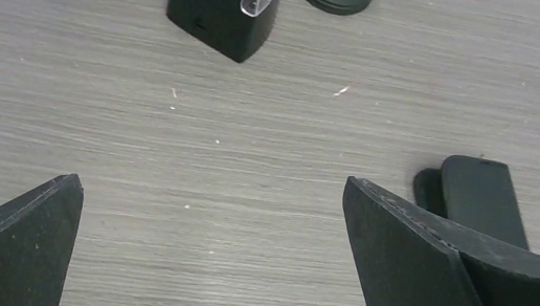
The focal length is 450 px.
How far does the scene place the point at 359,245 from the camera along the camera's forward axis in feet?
0.461

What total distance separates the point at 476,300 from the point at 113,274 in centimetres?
33.2

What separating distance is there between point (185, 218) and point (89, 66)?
18.1 cm

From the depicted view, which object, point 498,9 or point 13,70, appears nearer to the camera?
point 13,70

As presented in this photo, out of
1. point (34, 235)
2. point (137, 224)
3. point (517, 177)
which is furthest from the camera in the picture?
point (517, 177)

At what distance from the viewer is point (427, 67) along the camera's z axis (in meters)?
0.564

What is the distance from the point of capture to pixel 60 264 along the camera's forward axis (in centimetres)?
12.6

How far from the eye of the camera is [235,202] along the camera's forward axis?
16.46 inches

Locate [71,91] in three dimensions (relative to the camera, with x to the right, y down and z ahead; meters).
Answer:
(-0.191, -0.059, 0.414)

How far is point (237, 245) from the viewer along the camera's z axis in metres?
0.401

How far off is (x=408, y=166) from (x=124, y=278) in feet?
1.007

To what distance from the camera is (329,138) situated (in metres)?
0.478

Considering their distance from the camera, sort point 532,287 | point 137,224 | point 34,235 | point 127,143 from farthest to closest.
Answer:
point 127,143 → point 137,224 → point 34,235 → point 532,287

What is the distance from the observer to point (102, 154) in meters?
0.398

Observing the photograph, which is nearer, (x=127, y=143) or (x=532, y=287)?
(x=532, y=287)

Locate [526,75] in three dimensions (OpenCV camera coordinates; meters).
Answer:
(0.325, -0.099, 0.608)

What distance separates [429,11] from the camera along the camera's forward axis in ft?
2.007

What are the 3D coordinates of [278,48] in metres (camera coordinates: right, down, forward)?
(0.009, -0.118, 0.510)

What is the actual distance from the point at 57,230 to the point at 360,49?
0.476m

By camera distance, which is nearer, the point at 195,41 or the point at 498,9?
the point at 195,41

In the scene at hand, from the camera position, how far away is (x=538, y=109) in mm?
587

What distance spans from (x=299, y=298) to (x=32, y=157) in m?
0.263

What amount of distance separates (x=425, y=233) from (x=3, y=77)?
0.422 m
